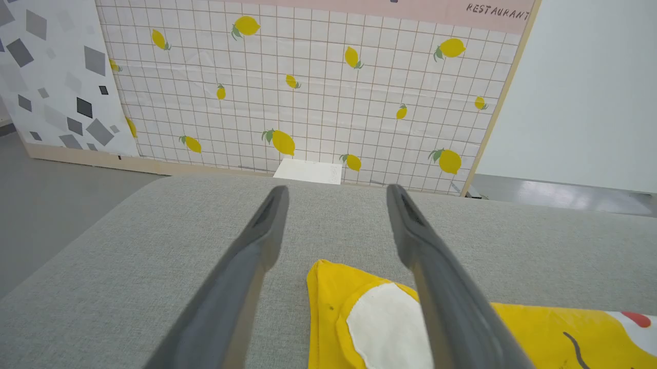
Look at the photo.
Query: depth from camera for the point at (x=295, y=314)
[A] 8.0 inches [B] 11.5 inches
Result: [A]
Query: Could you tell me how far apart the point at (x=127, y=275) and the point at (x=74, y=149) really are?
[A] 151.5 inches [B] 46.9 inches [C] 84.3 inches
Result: [B]
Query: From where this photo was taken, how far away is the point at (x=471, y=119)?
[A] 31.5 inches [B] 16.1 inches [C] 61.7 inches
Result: [A]
